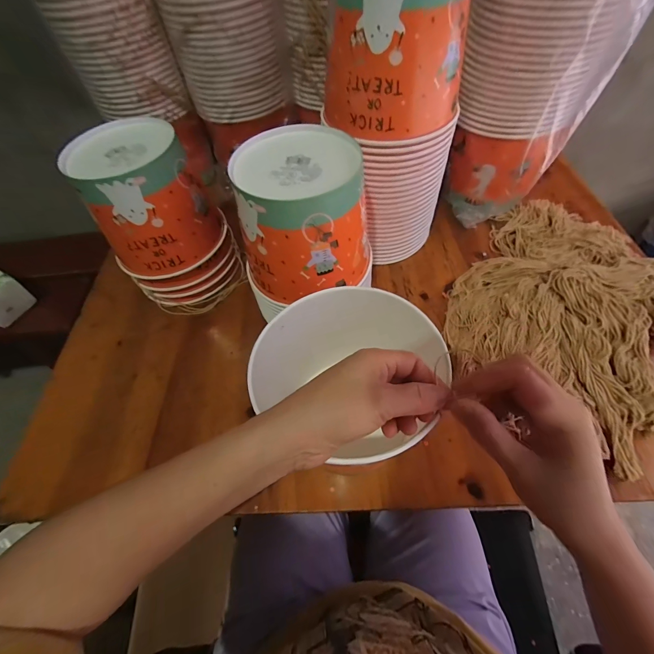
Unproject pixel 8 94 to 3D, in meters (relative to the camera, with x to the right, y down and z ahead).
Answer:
(-0.730, -0.534, 0.752)

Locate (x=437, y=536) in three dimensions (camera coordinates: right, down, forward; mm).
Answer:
(159, 300, 472)

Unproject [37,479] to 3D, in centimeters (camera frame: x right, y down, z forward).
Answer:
(-33.2, 17.5, 37.6)

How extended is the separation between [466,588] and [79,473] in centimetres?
49.9

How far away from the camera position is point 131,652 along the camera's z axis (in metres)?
0.48

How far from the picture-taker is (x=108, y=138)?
395 mm

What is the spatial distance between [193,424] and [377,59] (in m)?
0.44

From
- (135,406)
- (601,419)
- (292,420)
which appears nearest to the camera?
(292,420)

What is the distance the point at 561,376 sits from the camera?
0.35m

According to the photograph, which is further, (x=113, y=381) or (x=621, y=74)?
(x=621, y=74)

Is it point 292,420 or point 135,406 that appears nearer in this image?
point 292,420

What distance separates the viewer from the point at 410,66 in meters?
0.31

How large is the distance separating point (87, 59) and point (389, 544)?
2.708ft

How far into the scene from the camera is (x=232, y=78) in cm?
48.0

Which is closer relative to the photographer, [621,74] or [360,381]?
[360,381]

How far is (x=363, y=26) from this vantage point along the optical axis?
30.0cm

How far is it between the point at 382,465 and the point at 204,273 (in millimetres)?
353

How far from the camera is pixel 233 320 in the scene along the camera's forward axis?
0.47m

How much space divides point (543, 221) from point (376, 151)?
324 millimetres

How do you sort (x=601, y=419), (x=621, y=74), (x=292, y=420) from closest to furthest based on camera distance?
(x=292, y=420) → (x=601, y=419) → (x=621, y=74)

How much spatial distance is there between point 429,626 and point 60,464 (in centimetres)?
43.9

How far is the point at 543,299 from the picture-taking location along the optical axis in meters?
0.39

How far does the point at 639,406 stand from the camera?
32.4 centimetres
